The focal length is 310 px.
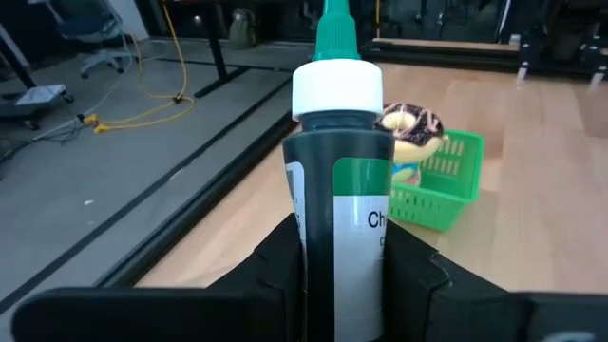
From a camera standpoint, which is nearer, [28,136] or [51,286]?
[51,286]

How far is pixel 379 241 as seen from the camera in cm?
7.9

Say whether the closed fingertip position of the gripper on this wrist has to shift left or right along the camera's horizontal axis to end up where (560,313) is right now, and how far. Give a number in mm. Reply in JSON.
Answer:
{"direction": "right", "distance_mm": 19}

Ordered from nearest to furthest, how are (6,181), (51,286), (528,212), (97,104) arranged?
(528,212) < (51,286) < (6,181) < (97,104)

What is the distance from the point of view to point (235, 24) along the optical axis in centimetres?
372.9

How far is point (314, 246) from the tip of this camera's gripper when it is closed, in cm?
3.2

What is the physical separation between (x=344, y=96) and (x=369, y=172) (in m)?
0.020

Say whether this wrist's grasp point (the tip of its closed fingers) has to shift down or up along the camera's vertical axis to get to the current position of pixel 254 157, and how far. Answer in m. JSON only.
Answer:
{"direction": "up", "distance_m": 0.042}

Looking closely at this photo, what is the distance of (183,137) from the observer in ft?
7.459

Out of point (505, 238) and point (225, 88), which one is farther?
point (225, 88)

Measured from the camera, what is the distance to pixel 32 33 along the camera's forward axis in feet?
11.272

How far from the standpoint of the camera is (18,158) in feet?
7.505

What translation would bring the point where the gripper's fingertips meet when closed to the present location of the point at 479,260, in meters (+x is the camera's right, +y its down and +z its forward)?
(0.145, 0.059, 0.165)

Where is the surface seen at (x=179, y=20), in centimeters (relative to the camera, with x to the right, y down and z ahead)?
(-175.5, -211.3, 419.3)

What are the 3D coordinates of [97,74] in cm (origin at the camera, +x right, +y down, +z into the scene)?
(-250.4, -119.1, 364.0)

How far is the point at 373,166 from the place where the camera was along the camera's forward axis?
0.077m

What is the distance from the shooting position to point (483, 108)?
0.486m

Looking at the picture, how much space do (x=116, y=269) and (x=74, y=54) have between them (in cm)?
473.7

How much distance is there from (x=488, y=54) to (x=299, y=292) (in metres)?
0.716

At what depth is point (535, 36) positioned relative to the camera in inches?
24.80

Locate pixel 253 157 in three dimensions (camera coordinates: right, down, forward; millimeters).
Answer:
(-73, -23, 417)

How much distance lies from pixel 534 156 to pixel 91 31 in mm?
4543

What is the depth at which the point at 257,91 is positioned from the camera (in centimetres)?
278.6

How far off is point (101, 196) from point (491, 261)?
2.080 metres

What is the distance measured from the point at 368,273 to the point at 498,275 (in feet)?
0.806

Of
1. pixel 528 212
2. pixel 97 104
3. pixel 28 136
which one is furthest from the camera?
pixel 97 104

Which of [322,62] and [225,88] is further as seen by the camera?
[225,88]
